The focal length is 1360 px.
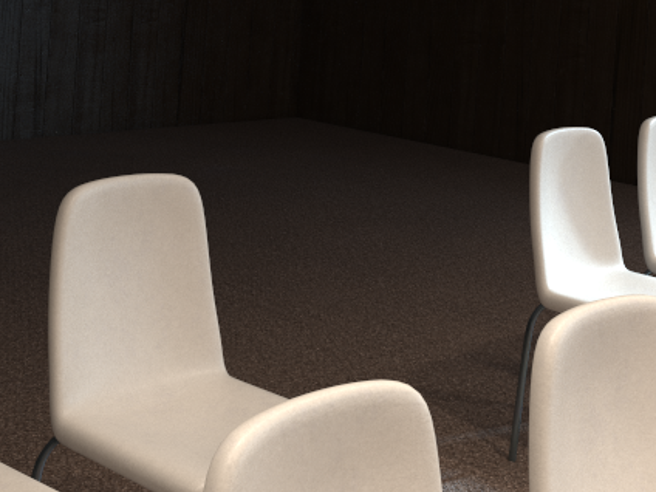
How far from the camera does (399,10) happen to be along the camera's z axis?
9.47 metres

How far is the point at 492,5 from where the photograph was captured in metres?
8.89

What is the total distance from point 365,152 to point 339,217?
2.04 m

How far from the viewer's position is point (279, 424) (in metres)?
1.60

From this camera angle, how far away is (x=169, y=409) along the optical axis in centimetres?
291

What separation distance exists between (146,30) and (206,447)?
6768 mm

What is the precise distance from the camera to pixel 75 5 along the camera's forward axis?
8.71 metres

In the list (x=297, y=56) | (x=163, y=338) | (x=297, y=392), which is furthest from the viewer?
(x=297, y=56)

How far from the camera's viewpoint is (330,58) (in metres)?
10.0

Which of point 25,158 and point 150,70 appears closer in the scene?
point 25,158

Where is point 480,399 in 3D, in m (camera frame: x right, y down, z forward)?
(0.48, 0.47, 4.45)

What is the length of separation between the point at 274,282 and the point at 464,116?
381 cm

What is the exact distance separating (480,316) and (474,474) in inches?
60.3

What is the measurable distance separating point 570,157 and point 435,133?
211 inches

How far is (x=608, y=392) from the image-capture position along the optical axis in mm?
2184

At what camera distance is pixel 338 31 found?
992 cm

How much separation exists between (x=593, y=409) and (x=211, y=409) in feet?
3.24

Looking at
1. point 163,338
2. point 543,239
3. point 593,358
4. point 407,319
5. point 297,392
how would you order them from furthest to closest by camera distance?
point 407,319 → point 297,392 → point 543,239 → point 163,338 → point 593,358

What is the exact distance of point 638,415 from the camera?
223cm

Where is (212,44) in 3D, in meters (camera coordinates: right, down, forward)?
(-0.82, -1.40, 9.60)

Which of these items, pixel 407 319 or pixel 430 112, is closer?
pixel 407 319

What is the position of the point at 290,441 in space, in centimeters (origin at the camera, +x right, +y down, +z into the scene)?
(-4, 21, 163)

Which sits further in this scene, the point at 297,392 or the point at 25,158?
the point at 25,158
